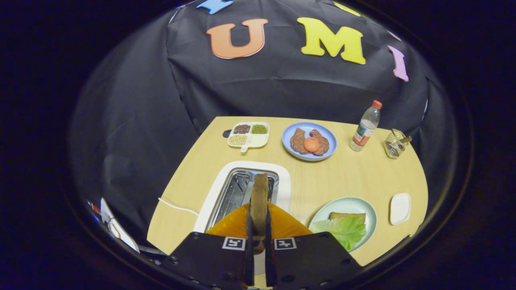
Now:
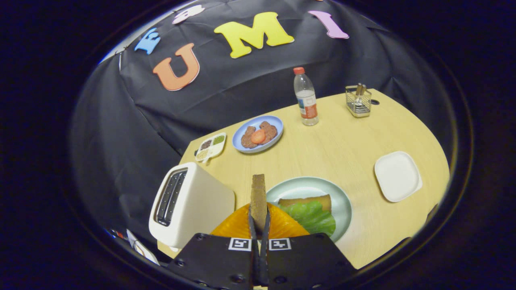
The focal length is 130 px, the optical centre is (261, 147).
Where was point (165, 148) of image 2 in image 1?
[180, 113]
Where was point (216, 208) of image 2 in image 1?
hidden
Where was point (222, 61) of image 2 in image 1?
[290, 50]
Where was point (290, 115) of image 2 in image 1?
[338, 132]
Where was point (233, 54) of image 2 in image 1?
[304, 49]
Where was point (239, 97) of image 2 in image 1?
[290, 92]
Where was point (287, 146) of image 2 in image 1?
[336, 164]
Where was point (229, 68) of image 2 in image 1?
[293, 60]
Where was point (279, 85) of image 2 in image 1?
[331, 98]
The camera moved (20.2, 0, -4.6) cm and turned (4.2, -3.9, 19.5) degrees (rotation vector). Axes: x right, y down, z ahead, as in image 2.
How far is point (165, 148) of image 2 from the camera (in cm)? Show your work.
Match in image 1: (180, 113)
Lens distortion: too large to triangulate
Depth by eye ≈ 74.8 cm
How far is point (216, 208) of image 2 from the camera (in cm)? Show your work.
Match in image 1: hidden, so can't triangulate
Depth by eye ≈ 21.6 cm
